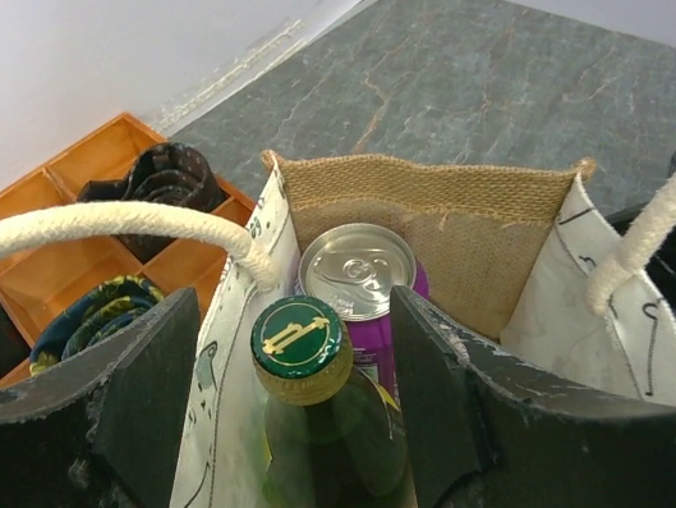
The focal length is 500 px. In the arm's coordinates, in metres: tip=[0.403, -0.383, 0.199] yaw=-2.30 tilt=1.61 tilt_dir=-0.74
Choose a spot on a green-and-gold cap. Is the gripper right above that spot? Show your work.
Green-and-gold cap: pixel (299, 342)
Going straight down, the gripper lands at: (292, 297)
Error right in the image ≈ 0.002 m
Error up in the image ≈ -0.014 m
Image right, in the arm's axes = (cos(yaw), sin(yaw)) = (cos(-2.30), sin(-2.30)) = (-0.666, -0.746)
Image up, in the arm's axes = (-sin(yaw), cos(yaw)) = (0.746, -0.666)
Move = error right * image right + error up * image up = 0.002 * (-0.666, -0.746) + (-0.014) * (0.746, -0.666) = (-0.012, 0.008) m
New position = tip + move = (0.403, -0.383) + (-0.012, 0.008) = (0.391, -0.375) m
Distance to move = sqrt((-0.012)^2 + 0.008^2) = 0.014 m
Lined up (within 0.02 m)? 0.014 < 0.02, so yes
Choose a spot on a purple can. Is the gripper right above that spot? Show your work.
Purple can: pixel (350, 269)
Going straight down, the gripper lands at: (292, 297)
Error right in the image ≈ 0.015 m
Error up in the image ≈ 0.055 m
Image right, in the arm's axes = (cos(yaw), sin(yaw)) = (cos(-2.30), sin(-2.30)) = (-0.666, -0.746)
Image up, in the arm's axes = (-sin(yaw), cos(yaw)) = (0.746, -0.666)
Move = error right * image right + error up * image up = 0.015 * (-0.666, -0.746) + 0.055 * (0.746, -0.666) = (0.031, -0.048) m
New position = tip + move = (0.403, -0.383) + (0.031, -0.048) = (0.434, -0.431) m
Distance to move = sqrt(0.031^2 + (-0.048)^2) = 0.057 m
Lined up (within 0.02 m)? 0.057 >= 0.02, so no
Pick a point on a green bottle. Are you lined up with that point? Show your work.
Green bottle: pixel (339, 474)
Going straight down, the gripper lands at: (292, 297)
Error right in the image ≈ 0.003 m
Error up in the image ≈ -0.031 m
Image right, in the arm's axes = (cos(yaw), sin(yaw)) = (cos(-2.30), sin(-2.30)) = (-0.666, -0.746)
Image up, in the arm's axes = (-sin(yaw), cos(yaw)) = (0.746, -0.666)
Move = error right * image right + error up * image up = 0.003 * (-0.666, -0.746) + (-0.031) * (0.746, -0.666) = (-0.025, 0.018) m
New position = tip + move = (0.403, -0.383) + (-0.025, 0.018) = (0.378, -0.365) m
Distance to move = sqrt((-0.025)^2 + 0.018^2) = 0.031 m
Lined up (within 0.02 m)? 0.031 >= 0.02, so no
